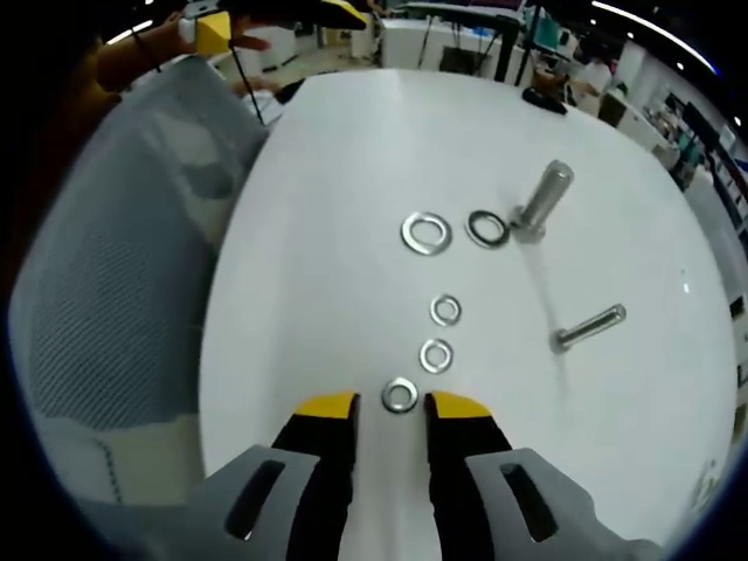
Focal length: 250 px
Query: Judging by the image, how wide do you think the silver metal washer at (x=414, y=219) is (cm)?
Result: 4 centimeters
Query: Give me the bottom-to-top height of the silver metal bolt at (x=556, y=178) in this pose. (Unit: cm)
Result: 7 centimeters
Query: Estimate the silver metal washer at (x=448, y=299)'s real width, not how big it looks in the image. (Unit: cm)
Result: 2 centimeters
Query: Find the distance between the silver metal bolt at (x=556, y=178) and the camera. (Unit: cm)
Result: 11 centimeters
